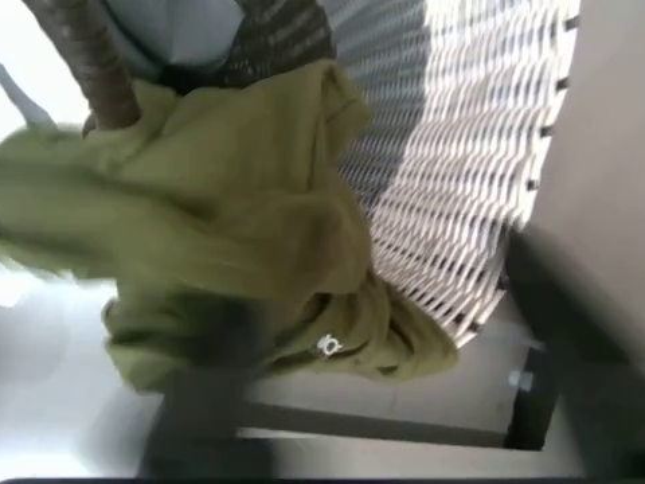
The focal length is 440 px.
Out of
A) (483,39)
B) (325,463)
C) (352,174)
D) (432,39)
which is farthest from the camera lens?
(325,463)

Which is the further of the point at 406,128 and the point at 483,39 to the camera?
the point at 406,128

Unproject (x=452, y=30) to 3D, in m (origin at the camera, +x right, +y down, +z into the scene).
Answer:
(0.105, -0.172, 0.349)

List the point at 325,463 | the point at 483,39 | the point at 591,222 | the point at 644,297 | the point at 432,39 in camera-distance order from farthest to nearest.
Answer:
the point at 591,222 → the point at 644,297 → the point at 325,463 → the point at 432,39 → the point at 483,39

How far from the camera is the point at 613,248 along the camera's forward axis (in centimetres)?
70.1

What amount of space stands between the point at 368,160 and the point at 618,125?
0.59 m

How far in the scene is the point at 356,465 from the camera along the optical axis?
59.2 cm

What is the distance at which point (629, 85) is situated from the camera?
2.424 feet

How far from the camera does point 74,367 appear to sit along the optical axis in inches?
22.46

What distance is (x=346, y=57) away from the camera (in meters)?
0.48

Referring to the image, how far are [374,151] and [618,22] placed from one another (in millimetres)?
703

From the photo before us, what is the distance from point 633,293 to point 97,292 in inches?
30.85

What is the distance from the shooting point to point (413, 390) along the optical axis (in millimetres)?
830

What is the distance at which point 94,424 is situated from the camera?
588 millimetres

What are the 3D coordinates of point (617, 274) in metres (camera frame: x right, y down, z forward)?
(0.488, 0.055, 0.688)

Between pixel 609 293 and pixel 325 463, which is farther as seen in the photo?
pixel 609 293

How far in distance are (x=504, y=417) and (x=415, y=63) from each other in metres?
0.85

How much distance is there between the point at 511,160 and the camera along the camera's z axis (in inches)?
11.05

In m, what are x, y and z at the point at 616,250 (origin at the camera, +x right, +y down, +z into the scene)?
(0.493, 0.015, 0.699)

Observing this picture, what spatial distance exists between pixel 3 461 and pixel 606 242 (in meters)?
0.92

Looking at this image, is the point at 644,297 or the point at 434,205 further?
the point at 644,297

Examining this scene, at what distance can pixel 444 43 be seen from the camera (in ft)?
1.18

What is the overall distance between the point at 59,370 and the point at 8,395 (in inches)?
2.19
